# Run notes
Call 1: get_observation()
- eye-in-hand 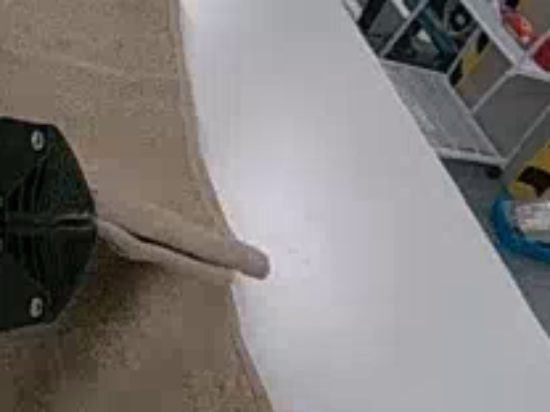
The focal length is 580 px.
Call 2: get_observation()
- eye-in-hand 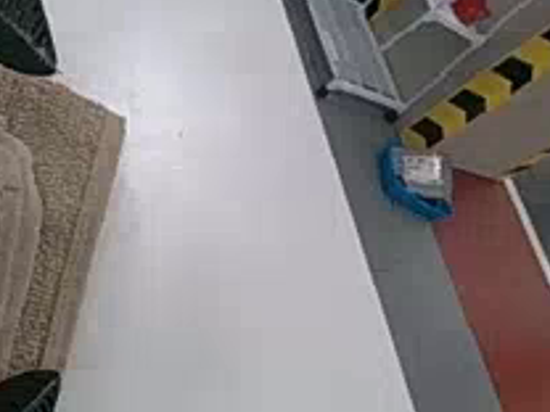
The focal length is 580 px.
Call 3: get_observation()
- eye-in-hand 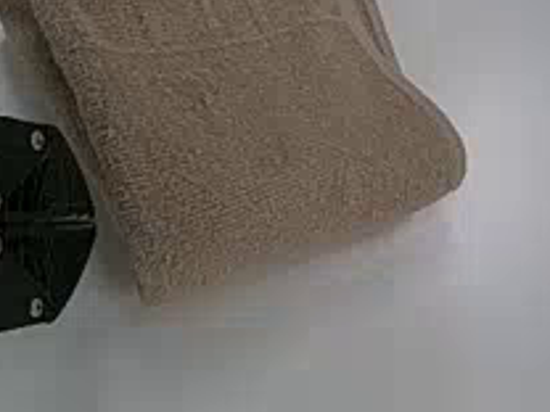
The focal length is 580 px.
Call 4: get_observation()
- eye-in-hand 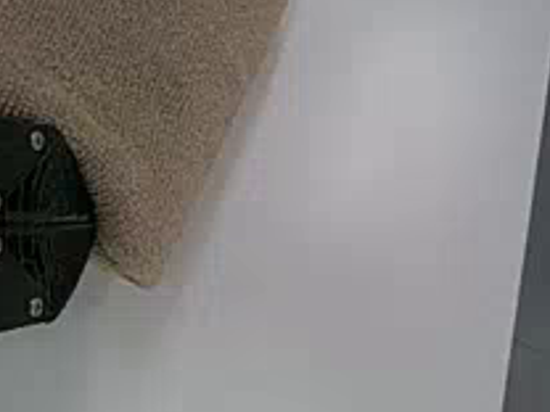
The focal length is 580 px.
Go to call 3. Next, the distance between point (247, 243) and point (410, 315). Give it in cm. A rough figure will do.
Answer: Roughly 10 centimetres.
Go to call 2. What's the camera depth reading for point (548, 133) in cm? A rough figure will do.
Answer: 244 centimetres.
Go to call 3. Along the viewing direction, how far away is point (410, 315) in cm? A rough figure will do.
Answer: Roughly 28 centimetres from the viewpoint.
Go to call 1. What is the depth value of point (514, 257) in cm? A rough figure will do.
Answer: Roughly 203 centimetres from the viewpoint.
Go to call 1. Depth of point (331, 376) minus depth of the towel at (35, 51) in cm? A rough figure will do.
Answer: Something like -5 centimetres.
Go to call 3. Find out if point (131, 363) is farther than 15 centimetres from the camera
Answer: Yes.
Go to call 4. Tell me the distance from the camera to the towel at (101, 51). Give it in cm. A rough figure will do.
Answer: It's 23 centimetres away.
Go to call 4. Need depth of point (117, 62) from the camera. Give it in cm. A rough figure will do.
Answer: Around 23 centimetres.
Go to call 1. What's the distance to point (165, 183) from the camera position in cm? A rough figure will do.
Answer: The depth is 33 centimetres.
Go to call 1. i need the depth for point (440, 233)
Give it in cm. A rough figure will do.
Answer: It's roughly 43 centimetres from the lens.
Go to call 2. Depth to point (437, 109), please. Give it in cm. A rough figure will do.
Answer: I'd estimate 220 centimetres.
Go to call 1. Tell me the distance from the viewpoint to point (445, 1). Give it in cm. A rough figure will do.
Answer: Around 273 centimetres.
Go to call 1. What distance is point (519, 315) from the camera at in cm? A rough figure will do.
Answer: Its depth is about 41 centimetres.
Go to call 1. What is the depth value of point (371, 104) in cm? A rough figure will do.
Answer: Point (371, 104) sits about 53 centimetres away.
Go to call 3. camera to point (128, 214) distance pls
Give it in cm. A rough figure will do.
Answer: Somewhere near 22 centimetres.
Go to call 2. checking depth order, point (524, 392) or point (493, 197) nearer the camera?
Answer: I'd say point (524, 392).
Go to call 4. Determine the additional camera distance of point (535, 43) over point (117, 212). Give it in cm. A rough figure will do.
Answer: By about 20 centimetres.
